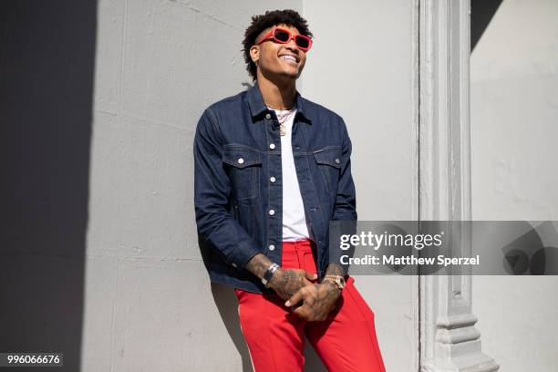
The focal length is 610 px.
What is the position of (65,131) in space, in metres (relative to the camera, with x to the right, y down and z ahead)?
(-0.90, -0.23, 2.56)

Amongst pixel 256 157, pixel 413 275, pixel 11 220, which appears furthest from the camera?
pixel 413 275

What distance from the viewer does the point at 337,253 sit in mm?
2811

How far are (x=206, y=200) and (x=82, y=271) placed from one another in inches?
23.9

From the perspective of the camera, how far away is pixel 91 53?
270 cm

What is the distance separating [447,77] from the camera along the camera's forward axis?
13.3 feet

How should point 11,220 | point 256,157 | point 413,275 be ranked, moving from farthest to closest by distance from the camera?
point 413,275 → point 256,157 → point 11,220

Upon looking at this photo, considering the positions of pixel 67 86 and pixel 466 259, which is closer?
pixel 67 86

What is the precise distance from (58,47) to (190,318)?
1422 mm

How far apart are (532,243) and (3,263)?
13.6 ft

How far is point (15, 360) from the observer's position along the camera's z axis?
7.66 feet

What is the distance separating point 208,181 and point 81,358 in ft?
3.01

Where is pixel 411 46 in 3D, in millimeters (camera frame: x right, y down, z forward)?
(872, -920, 4000)

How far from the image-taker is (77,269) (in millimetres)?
2545

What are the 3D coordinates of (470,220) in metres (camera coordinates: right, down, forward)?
(1.34, 0.24, 4.25)

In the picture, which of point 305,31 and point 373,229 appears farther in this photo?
point 373,229

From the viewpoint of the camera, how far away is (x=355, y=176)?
3.99 meters

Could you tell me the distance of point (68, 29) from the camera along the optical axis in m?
2.63

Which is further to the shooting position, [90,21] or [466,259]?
[466,259]

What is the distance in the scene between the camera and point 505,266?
5.15 metres

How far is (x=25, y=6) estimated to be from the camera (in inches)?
97.8

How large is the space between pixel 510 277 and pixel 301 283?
320 cm

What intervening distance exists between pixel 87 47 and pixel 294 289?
1.39 m
